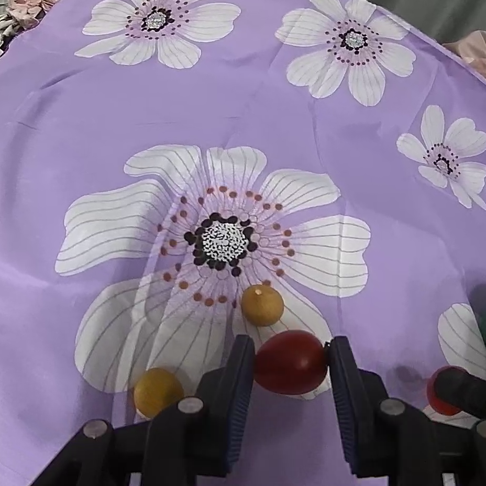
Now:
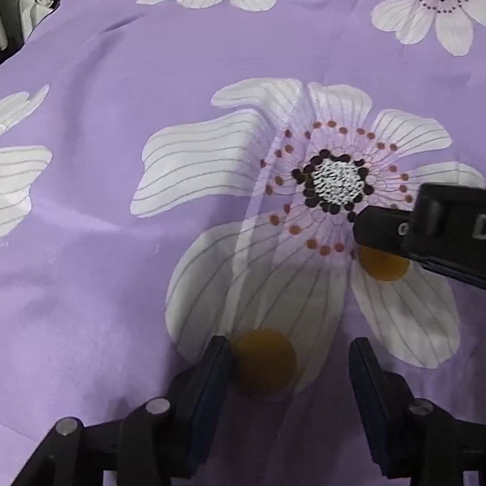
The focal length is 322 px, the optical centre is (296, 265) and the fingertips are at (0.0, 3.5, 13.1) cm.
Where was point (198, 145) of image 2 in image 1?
[107, 213]
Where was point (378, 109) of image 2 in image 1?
[269, 171]
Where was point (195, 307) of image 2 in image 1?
[95, 349]
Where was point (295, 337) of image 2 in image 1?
[181, 374]
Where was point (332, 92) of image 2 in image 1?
[229, 157]
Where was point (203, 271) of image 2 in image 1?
[103, 318]
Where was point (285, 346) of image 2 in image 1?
[173, 382]
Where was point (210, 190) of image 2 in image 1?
[114, 254]
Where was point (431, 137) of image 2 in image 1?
[318, 194]
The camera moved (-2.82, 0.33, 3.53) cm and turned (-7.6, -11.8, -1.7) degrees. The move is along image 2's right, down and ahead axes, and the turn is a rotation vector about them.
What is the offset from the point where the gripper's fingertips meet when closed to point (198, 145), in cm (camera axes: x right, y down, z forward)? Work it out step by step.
Match in image 1: (107, 213)
Lens distortion: too large to triangulate
Estimated depth ≈ 15.7 cm
Right of the camera ≈ -5.2 cm
Down from the camera ≈ -6.4 cm
From the fingertips = (right, down, depth) - fingertips = (-5.2, -6.4, 15.7) - (0.0, 3.5, 13.1) = (-5.2, -9.9, 2.6) cm
If I closed now, would that point be between the fingertips? no
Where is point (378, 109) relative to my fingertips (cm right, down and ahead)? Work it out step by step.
Match in image 1: (269, 171)
Lens distortion: too large to triangulate
Estimated depth ≈ 21.3 cm
Right of the camera ≈ 6.1 cm
Down from the camera ≈ -11.6 cm
From the fingertips = (right, down, depth) - fingertips = (6.1, -11.6, 21.3) - (0.0, 3.5, 13.1) = (6.1, -15.1, 8.2) cm
If I closed now, would that point be between the fingertips? no
